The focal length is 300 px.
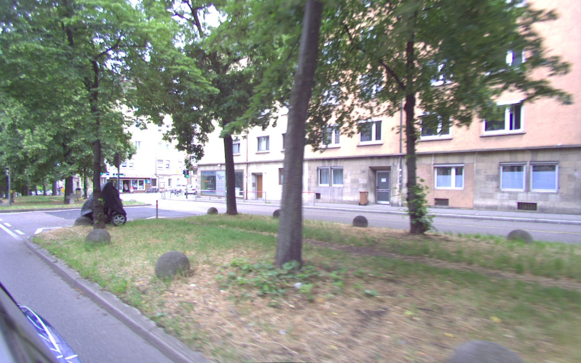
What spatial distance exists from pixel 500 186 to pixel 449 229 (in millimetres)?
9274

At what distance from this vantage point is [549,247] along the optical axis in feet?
19.5

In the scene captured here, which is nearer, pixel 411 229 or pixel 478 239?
pixel 478 239

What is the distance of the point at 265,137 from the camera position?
26223 mm

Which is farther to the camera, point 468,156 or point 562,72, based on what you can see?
point 468,156

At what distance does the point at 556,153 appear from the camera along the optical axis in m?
13.4

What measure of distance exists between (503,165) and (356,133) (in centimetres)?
832

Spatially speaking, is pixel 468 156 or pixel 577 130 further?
pixel 468 156

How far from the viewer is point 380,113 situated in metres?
6.51

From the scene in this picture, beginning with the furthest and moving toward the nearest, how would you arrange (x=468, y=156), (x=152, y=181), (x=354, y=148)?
(x=152, y=181), (x=354, y=148), (x=468, y=156)

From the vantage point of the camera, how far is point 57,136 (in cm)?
2023

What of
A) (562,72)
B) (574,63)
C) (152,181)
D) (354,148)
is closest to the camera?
(574,63)

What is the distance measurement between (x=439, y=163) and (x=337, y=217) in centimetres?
720

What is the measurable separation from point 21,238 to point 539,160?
19889 millimetres

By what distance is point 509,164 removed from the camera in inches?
577

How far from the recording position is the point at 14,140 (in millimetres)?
19735

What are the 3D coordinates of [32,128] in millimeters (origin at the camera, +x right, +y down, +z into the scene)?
(-17497, -3528, 20861)

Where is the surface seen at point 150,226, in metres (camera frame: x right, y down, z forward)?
(-4.03, 1.34, 8.98)

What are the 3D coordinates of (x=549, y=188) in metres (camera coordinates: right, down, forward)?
(11.98, 0.33, 13.69)

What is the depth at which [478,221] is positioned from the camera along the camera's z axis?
11.7 m

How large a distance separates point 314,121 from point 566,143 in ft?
39.8

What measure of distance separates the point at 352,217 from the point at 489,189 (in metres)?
7.35

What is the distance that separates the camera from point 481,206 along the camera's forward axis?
1525 centimetres
